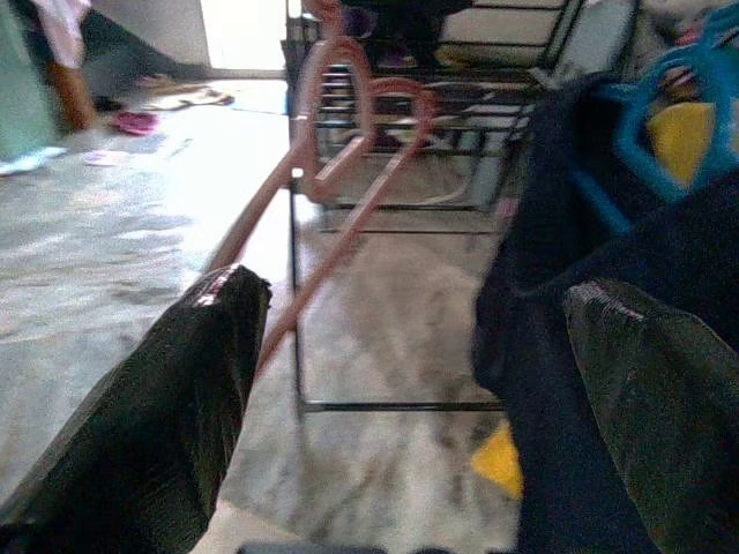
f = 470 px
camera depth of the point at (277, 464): 866 mm
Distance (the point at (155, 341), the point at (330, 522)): 839 mm
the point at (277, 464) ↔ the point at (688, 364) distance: 897 mm
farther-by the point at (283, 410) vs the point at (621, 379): 871 mm
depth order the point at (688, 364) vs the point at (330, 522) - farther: the point at (330, 522)
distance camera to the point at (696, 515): 65 mm
